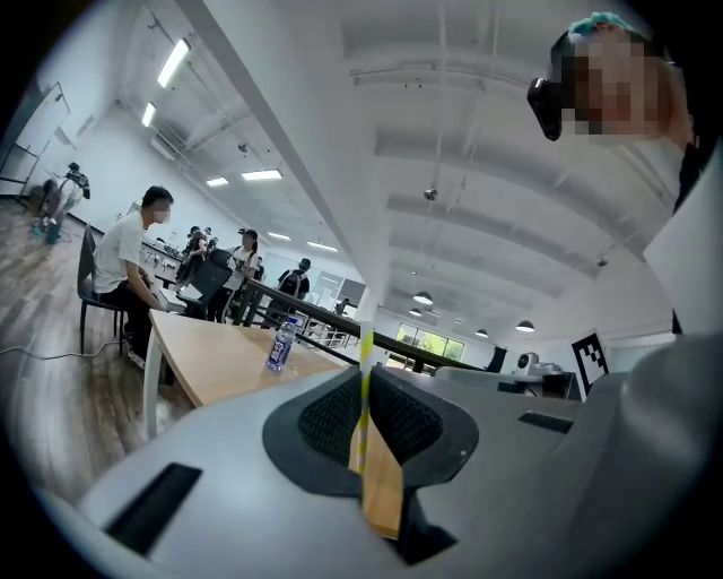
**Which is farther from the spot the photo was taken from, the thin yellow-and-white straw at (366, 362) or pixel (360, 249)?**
Pixel (360, 249), it's more distant.

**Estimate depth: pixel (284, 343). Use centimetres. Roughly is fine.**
Roughly 58 centimetres.

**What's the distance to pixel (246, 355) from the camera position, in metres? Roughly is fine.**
Roughly 0.57 metres from the viewpoint.

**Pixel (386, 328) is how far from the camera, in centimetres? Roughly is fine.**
It's about 617 centimetres away.

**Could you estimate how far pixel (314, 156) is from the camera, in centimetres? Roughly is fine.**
I'd say 148 centimetres.

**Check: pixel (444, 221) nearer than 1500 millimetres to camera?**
no

